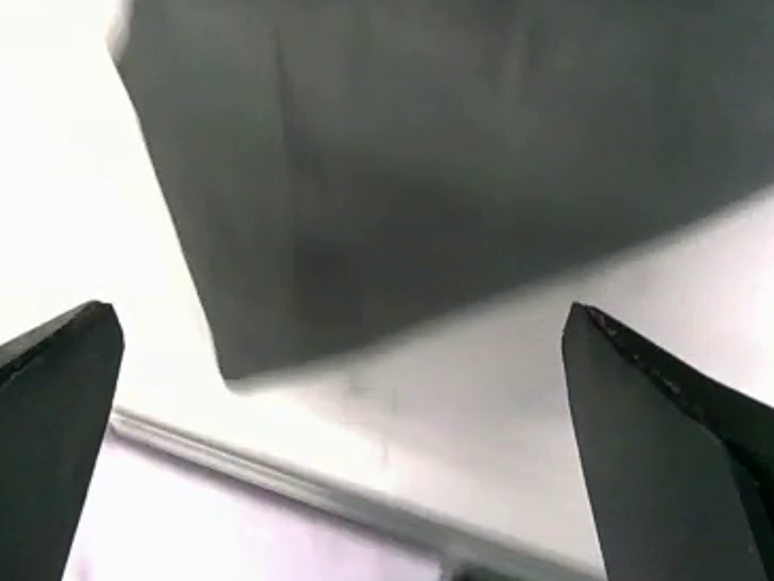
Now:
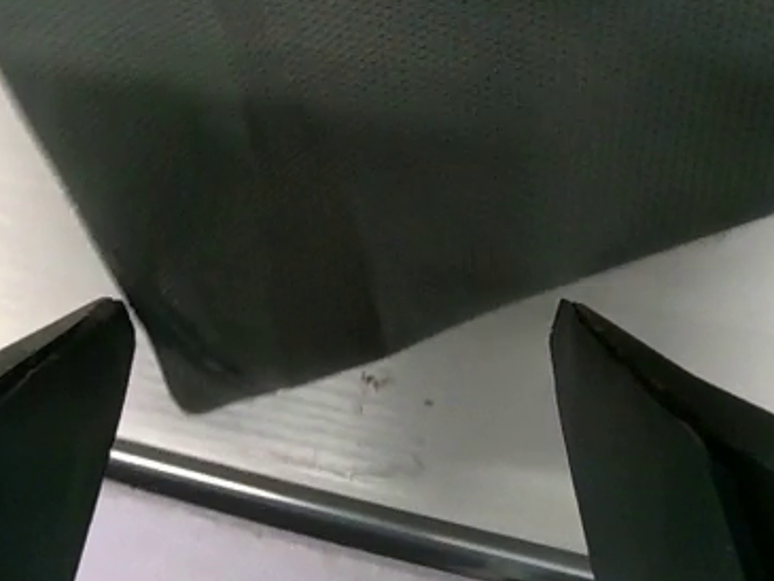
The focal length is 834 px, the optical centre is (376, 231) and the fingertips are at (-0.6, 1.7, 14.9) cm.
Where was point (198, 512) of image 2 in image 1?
[212, 486]
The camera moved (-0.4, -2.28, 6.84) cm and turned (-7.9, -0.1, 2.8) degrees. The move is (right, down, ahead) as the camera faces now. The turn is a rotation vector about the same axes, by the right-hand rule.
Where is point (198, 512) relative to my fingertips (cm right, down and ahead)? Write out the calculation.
Same point in image 1: (212, 486)
Lens distortion: small
Without the rotation = (212, 486) rotated by (7.9, 0.1, -2.8) degrees = (228, 372)
Shift in y = 372 - 512 = -140 px
Pixels from centre = 372 - 231 = 141 px
Depth = (focal length * move down - pixels from centre * move ahead) / shift = (834 * (-2.28) - 141 * 6.84) / (-140) = (-1901.52 - 964.44) / (-140) = -2865.96 / (-140) = 20.5 cm
Right of the camera = (x - centre x) * depth / focal length = (198 - 376) * 20.5 / 834 = -4.4 cm
Down from the camera = (y - centre y) * depth / focal length = (512 - 231) * 20.5 / 834 = 6.9 cm
From the fingertips = (right, down, depth) - fingertips = (-4.4, 6.9, 20.5) - (-0.6, 1.7, 14.9) = (-3.8, 5.2, 5.6) cm
Is that point where the fingertips would close? no
